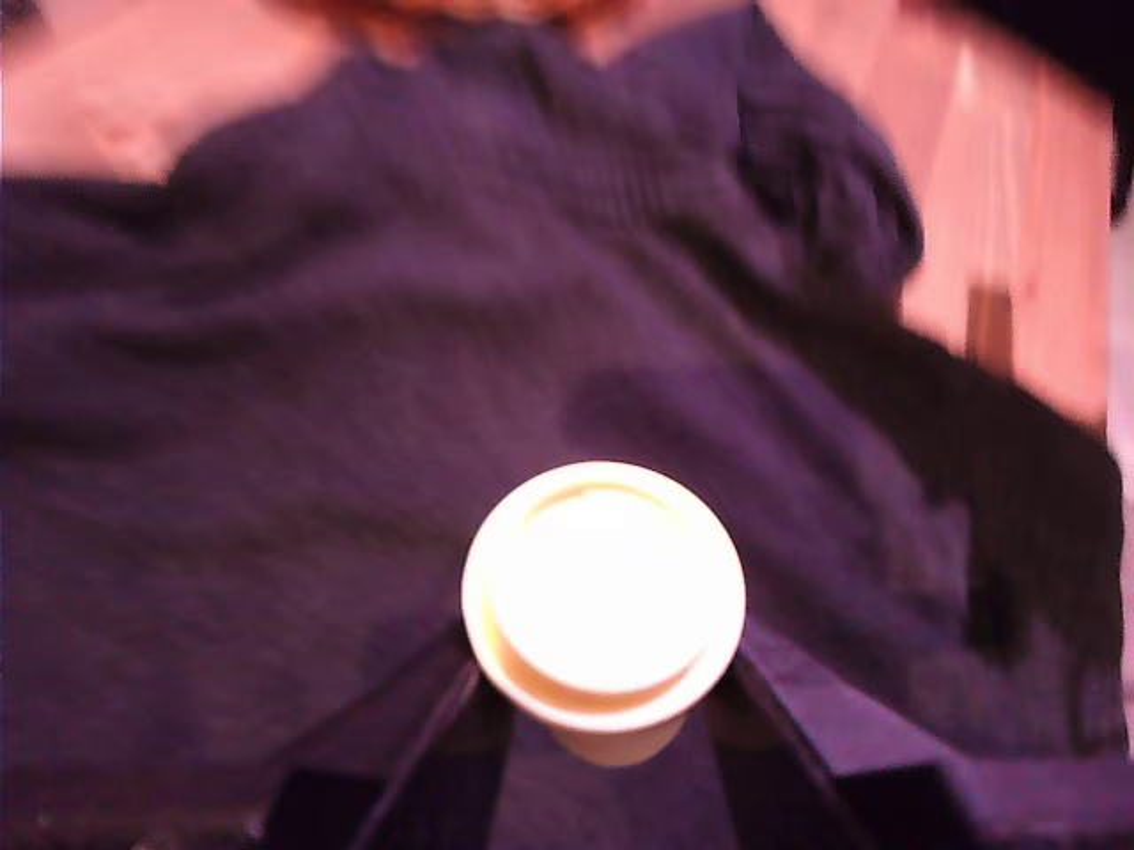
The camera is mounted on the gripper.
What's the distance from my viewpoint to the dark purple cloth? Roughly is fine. 0.26 m
